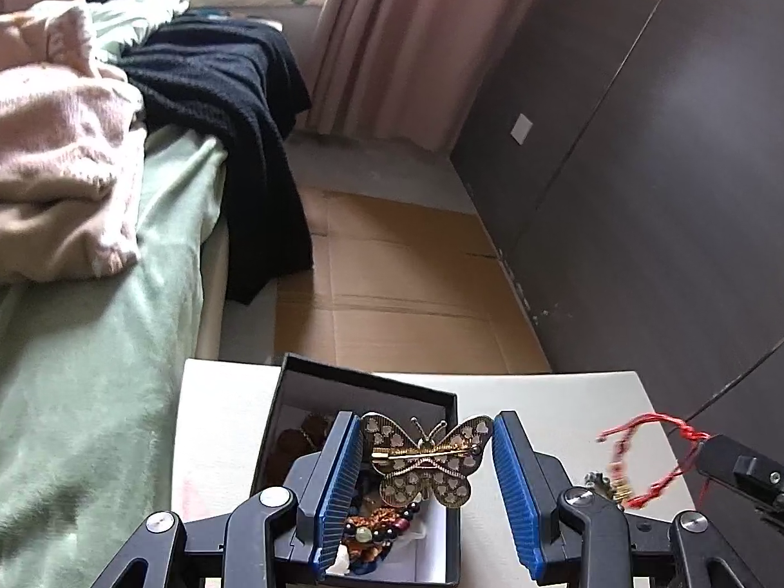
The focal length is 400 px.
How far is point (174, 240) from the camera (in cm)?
30.5
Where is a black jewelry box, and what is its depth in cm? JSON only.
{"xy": [312, 387], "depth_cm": 22.0}
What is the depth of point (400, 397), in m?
0.228
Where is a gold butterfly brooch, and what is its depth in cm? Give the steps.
Pixel: (433, 462)
Endpoints: (370, 459), (480, 462)
Size in the image = √((480 - 370)² + (462 - 459)²) = 110 px
Physical size ≈ 3.4 cm
Distance from the camera = focal length × physical size / size in the image = 400 × 3.4 / 110 = 12.4 cm
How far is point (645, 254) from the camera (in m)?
0.743
